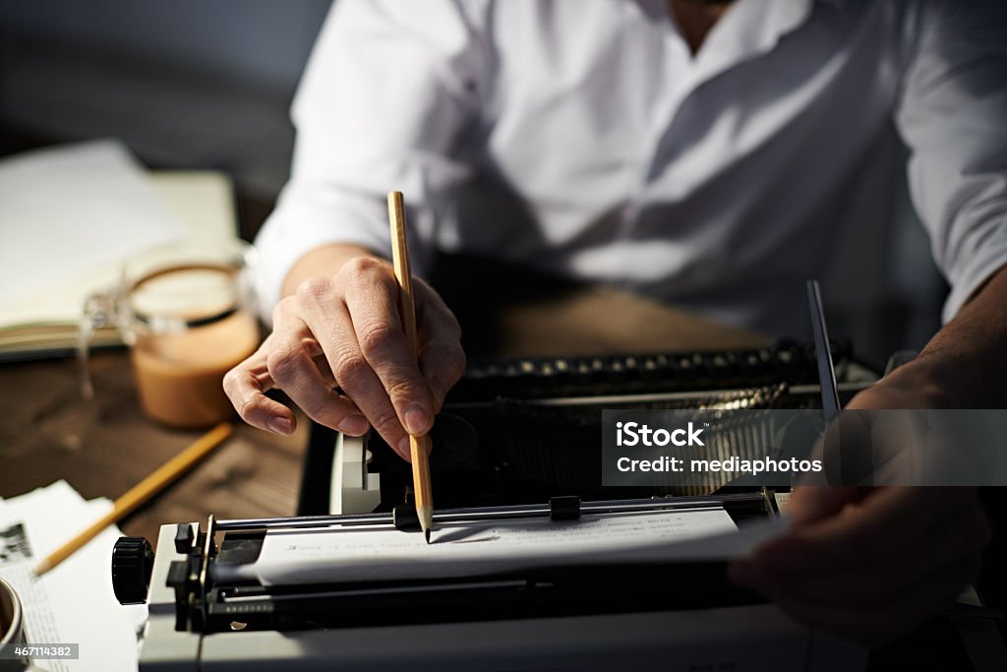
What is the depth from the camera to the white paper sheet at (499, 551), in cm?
51.3
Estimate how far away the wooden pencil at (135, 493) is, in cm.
78.5
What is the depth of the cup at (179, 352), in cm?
87.1
